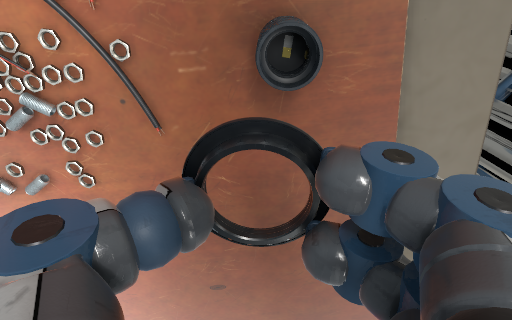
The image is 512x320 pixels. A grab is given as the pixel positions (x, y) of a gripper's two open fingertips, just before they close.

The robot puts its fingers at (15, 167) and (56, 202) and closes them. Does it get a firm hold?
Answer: Yes

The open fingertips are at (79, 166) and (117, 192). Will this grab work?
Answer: No

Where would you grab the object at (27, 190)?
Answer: [[22, 170], [54, 195]]

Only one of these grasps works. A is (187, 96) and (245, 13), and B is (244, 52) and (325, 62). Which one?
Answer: B

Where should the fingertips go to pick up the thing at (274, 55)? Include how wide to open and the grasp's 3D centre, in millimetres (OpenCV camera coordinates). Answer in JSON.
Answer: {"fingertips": [[243, 67], [331, 30]], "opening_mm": 60, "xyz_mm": [20, -72, 195]}

